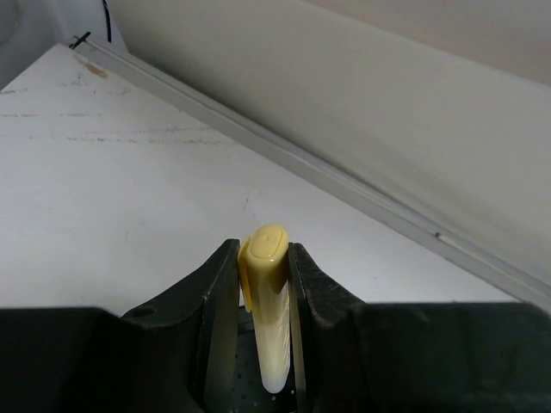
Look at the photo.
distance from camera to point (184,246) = 0.356 meters
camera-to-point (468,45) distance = 0.256 meters
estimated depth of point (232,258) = 0.121 meters
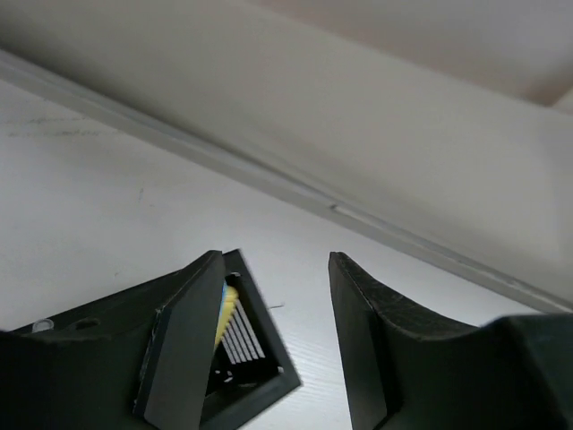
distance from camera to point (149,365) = 0.071 meters
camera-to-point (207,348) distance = 0.119 meters
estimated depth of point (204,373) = 0.116 meters
